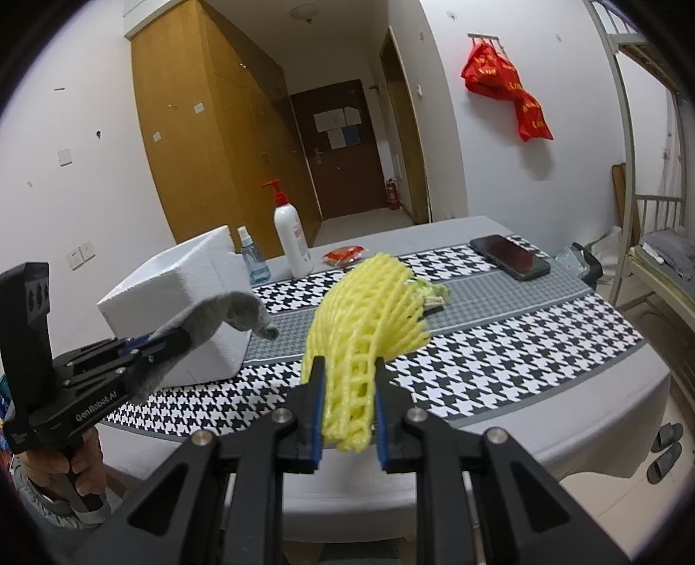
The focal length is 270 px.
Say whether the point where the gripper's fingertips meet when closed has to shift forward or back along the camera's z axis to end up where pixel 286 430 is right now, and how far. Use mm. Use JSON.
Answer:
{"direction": "back", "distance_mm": 58}

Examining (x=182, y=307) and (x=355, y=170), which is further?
(x=355, y=170)

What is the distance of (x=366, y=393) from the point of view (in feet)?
0.337

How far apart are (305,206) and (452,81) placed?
93.28 inches

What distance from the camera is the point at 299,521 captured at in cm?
16.5

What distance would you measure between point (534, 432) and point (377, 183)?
13.077ft

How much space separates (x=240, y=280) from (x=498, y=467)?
410 millimetres

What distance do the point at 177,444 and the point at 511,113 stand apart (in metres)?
1.780

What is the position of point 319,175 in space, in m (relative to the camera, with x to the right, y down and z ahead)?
(-0.432, -1.789, 3.661)

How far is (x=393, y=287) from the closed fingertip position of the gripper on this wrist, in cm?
4.7

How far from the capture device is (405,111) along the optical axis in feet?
7.315

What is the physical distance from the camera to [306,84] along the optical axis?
2928 millimetres

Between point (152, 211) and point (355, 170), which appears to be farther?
point (355, 170)

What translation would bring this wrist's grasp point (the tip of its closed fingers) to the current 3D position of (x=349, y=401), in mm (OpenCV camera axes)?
(0, 5, -30)

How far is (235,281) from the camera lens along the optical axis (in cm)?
37.3

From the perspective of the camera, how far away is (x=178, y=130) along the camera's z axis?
1.149 metres

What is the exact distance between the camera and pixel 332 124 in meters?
3.255

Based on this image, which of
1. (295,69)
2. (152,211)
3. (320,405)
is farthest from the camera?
(295,69)

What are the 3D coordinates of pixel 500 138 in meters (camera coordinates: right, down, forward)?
(0.827, -0.853, 1.082)

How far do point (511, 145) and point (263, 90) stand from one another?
2300 mm

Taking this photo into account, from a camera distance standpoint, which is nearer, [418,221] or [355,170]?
[418,221]

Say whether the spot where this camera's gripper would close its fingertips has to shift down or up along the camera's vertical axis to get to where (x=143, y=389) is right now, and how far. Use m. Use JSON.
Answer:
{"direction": "down", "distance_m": 0.031}

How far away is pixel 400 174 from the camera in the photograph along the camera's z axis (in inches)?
120.86

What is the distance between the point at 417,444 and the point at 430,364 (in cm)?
21.1

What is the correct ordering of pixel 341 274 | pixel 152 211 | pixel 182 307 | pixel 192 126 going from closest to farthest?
pixel 182 307
pixel 341 274
pixel 192 126
pixel 152 211

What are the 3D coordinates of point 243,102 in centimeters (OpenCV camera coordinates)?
(-79.2, -145.7, 149.8)

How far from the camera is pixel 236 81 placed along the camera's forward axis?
1377mm
